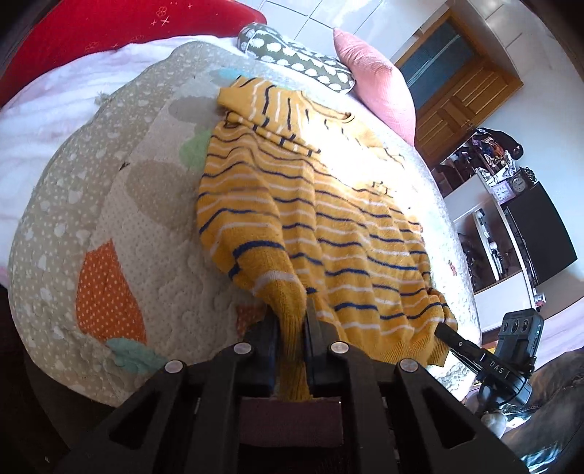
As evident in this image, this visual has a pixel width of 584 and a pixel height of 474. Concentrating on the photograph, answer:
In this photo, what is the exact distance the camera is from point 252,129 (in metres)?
0.261

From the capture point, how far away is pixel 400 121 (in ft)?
2.093

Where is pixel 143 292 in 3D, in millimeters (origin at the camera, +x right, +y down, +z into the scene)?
(-107, 35, 136)

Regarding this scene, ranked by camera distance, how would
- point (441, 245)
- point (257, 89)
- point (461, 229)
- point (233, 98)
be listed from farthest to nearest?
point (461, 229) → point (441, 245) → point (257, 89) → point (233, 98)

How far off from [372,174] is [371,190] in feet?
0.135

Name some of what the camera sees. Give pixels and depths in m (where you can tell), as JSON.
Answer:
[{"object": "wooden door", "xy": [464, 98]}, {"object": "yellow knit sweater", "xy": [329, 219], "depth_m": 0.256}, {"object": "dotted cushion", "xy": [299, 60], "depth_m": 0.502}, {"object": "pink pillow", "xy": [376, 95], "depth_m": 0.551}, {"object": "quilt", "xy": [110, 226], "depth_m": 0.137}]

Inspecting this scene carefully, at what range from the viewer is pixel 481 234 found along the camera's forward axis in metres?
1.152

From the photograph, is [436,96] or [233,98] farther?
[436,96]

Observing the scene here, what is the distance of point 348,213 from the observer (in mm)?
276

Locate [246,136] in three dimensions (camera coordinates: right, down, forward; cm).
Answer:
(-5.3, -13.3, 24.7)

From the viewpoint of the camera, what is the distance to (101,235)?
0.427 ft

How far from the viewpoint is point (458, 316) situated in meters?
0.345

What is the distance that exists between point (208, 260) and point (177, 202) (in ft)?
0.202

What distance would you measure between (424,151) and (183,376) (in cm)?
305.2

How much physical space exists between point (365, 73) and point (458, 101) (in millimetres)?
2600

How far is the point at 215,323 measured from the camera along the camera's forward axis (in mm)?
158

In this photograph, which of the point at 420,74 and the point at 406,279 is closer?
the point at 406,279

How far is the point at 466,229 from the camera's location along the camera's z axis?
1467 millimetres
